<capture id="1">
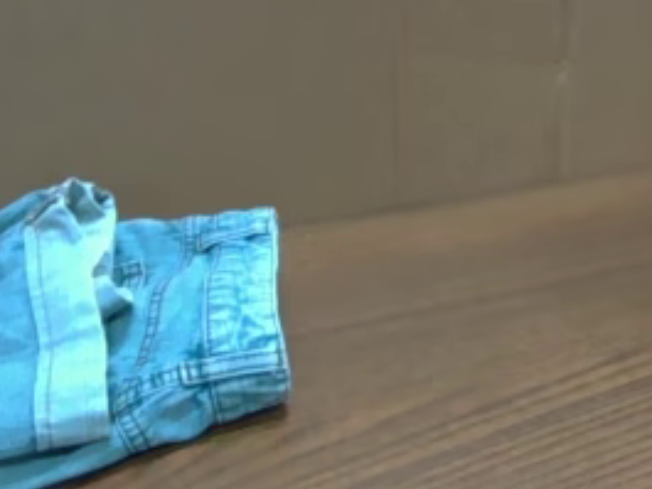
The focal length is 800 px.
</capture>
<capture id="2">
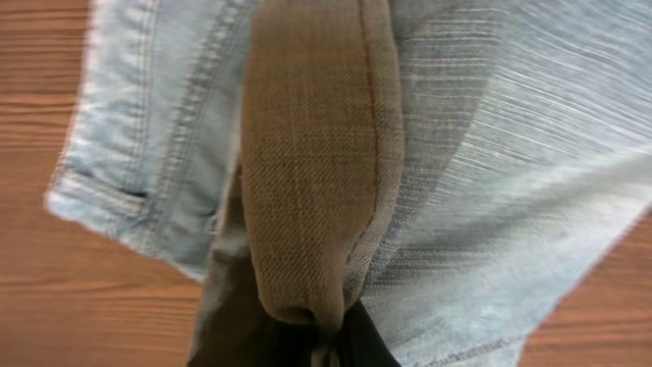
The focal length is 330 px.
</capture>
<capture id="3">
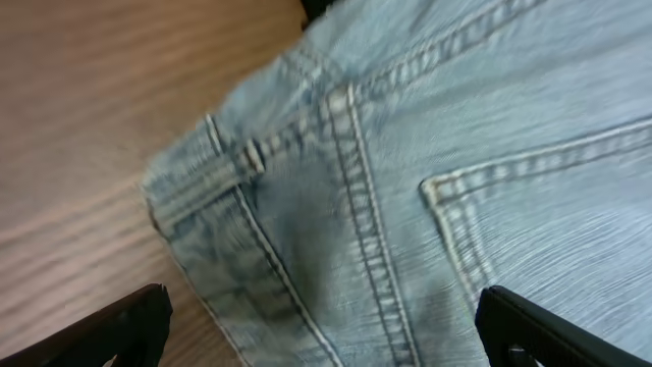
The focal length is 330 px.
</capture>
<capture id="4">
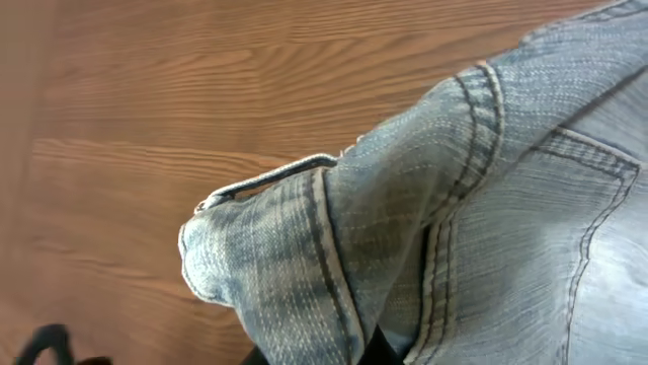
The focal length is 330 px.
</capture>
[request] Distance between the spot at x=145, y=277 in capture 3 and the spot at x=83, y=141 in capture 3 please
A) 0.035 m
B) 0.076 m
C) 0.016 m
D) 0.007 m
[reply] B
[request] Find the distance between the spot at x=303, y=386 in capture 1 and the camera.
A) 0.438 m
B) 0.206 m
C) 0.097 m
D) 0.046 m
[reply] A
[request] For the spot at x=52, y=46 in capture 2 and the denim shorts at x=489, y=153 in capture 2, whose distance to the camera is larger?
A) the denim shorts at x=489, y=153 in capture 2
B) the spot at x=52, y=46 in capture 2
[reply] B
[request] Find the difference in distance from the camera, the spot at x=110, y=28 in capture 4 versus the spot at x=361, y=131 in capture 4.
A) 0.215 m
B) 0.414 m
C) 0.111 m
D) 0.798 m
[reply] A
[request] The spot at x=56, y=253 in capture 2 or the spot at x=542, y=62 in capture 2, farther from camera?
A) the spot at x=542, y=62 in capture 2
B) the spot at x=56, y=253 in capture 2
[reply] B
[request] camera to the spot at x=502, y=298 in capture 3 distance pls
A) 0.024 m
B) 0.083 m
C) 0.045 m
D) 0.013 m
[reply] B
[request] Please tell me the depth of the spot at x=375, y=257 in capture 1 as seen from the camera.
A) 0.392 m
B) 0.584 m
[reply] B
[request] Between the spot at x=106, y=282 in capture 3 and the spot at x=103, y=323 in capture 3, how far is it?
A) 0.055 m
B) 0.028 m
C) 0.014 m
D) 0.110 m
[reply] D
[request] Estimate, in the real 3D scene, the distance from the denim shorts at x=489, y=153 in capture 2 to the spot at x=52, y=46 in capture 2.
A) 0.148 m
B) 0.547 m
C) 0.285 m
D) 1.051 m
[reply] C
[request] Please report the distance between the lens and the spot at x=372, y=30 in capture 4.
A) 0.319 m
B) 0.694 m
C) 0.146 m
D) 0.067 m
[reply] A
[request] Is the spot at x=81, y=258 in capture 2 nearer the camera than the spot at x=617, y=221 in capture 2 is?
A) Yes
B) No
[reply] B
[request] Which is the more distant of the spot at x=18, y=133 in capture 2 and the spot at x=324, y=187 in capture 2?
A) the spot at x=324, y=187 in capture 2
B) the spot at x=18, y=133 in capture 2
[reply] B
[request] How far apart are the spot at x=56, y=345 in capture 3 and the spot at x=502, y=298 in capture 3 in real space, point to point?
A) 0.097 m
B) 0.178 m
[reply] A
